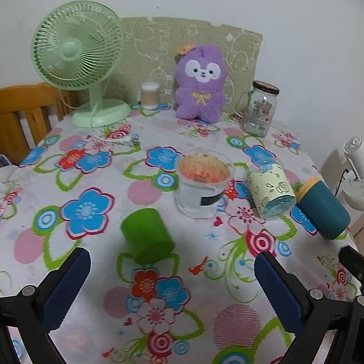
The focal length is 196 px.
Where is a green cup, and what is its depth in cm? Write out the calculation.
Location: (147, 237)
Opposite edges: (127, 246), (165, 226)
Size in pixels = √((165 − 127)² + (246 − 226)²) = 43 px
Physical size ≈ 4.7 cm
Depth = focal length × physical size / size in pixels = 196 × 4.7 / 43 = 21.4 cm
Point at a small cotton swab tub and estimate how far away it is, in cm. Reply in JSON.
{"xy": [151, 96], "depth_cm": 51.5}
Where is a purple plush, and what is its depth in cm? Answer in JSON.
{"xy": [200, 83], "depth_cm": 43.5}
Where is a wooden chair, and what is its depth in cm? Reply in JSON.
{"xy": [14, 115], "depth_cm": 55.0}
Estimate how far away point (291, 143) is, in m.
0.481
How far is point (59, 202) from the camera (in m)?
0.280
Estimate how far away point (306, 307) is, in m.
0.056
